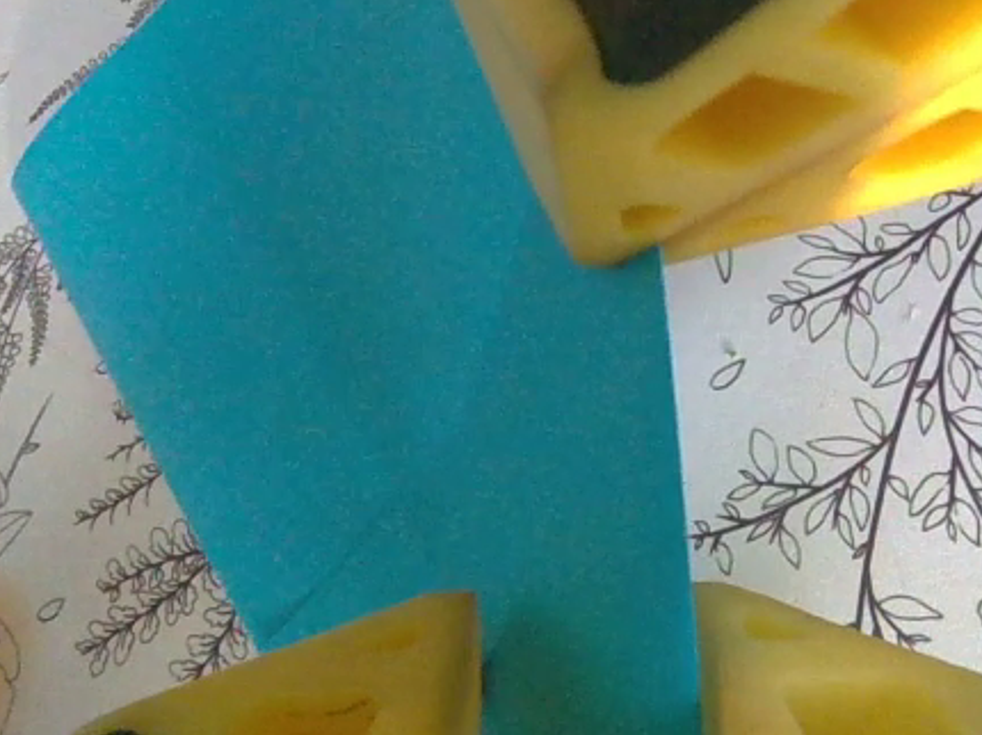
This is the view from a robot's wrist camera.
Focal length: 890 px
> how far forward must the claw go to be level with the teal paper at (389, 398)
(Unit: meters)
Around 0.029 meters.
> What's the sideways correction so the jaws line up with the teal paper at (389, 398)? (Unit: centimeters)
Left: 2.4 centimeters.
